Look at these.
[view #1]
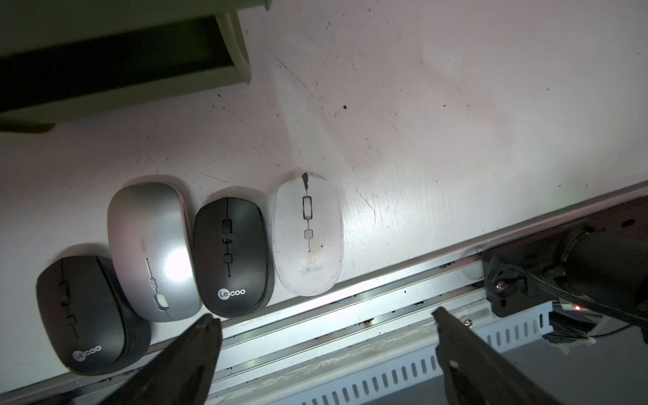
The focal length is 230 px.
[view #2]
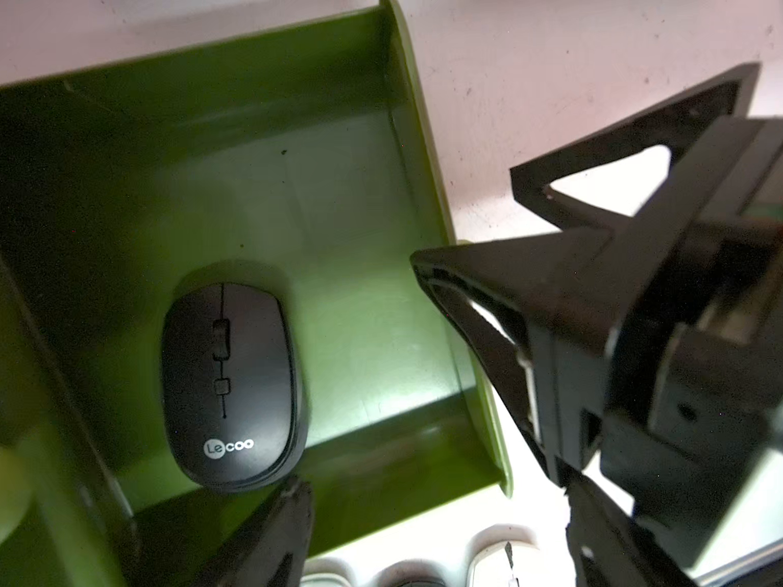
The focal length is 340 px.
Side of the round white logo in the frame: left.
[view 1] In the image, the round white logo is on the left.
